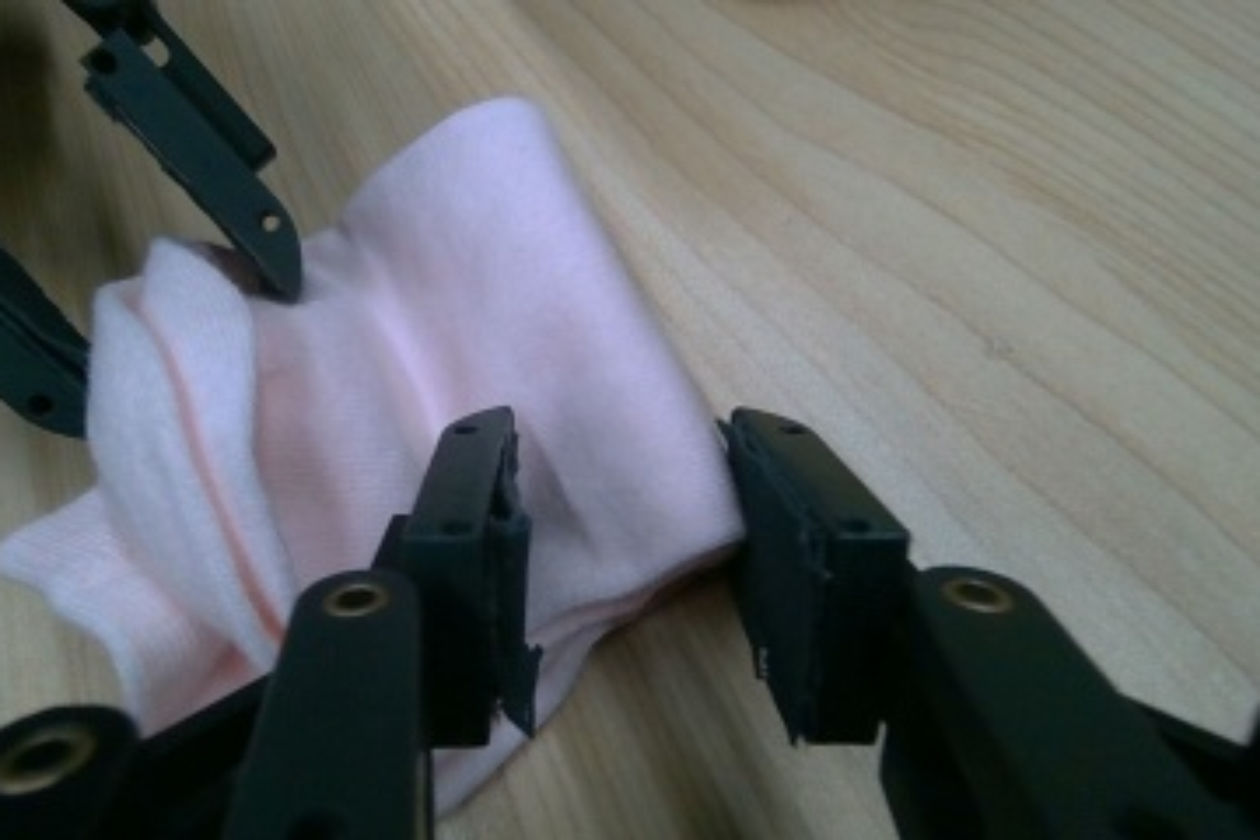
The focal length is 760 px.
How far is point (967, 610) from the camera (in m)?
0.06
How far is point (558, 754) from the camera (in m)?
0.10
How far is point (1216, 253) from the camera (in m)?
0.12
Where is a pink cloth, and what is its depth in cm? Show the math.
Location: (267, 411)
Edges: (86, 629), (648, 314)
Apparent size = sqrt((648 - 86)^2 + (629 - 314)^2) = 644 px
Actual size: about 7.3 cm
Depth = focal length * actual size / apparent size = 760 * 7.3 / 644 = 8.6 cm
